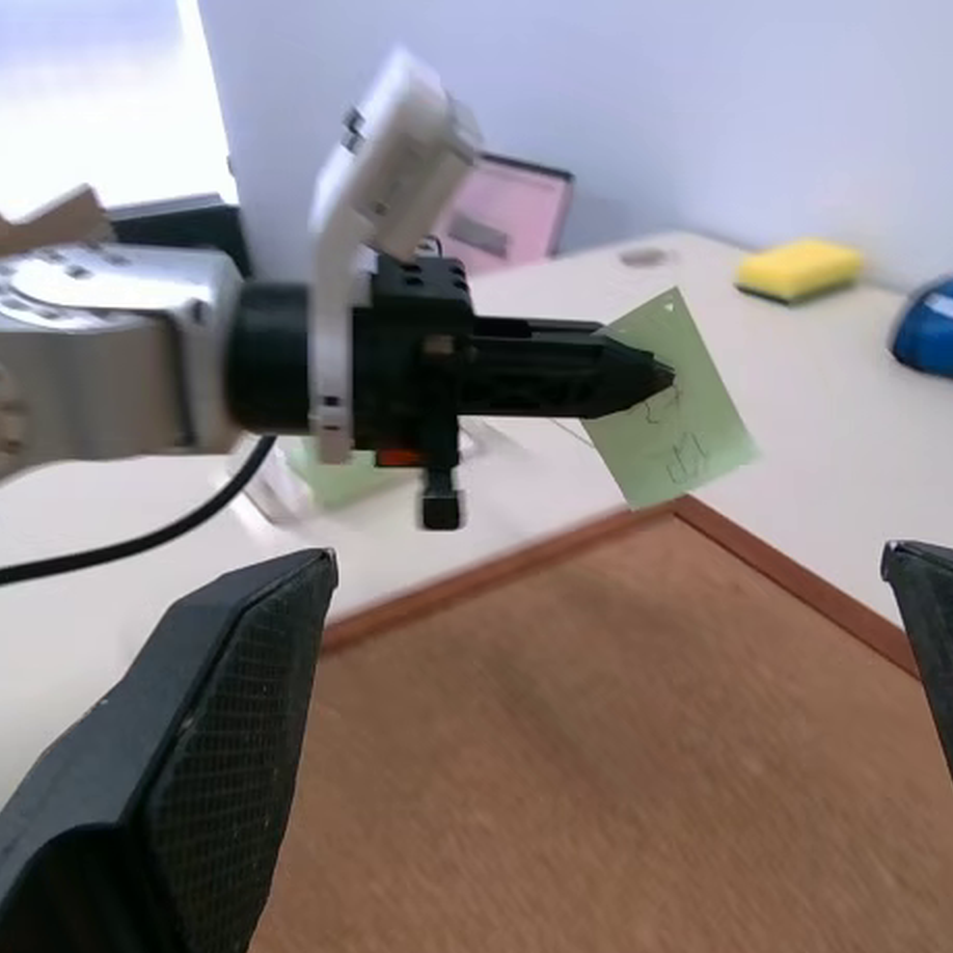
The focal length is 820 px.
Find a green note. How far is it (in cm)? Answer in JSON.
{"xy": [686, 437], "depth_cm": 29.8}
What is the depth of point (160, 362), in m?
0.23
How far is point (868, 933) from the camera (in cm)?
22.7
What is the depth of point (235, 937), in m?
0.07
